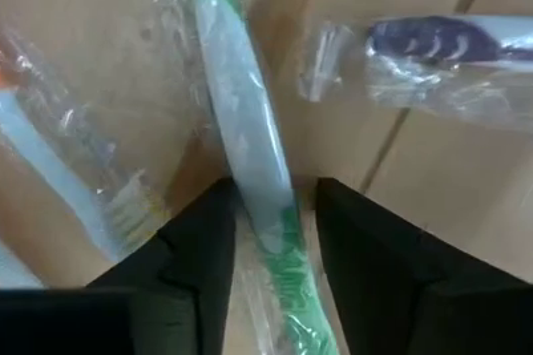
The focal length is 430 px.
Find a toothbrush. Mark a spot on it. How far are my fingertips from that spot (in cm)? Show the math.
Where the fingertips would meet: pixel (285, 200), depth ≈ 10.9 cm
Toothbrush: pixel (235, 81), depth ≈ 9.6 cm
Ahead = object depth - fingertip depth = 9.6 - 10.9 = -1.3 cm
Right of the fingertips ≈ -1.2 cm
Down from the fingertips ≈ -2.9 cm
Straight-line distance = sqrt(ahead^2 + right^2 + down^2) = sqrt((-1.3)^2 + (-1.2)^2 + (-2.9)^2) = 3.4 cm
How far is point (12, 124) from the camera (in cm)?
10.1
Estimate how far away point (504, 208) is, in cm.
10.8
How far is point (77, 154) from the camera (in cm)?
10.3
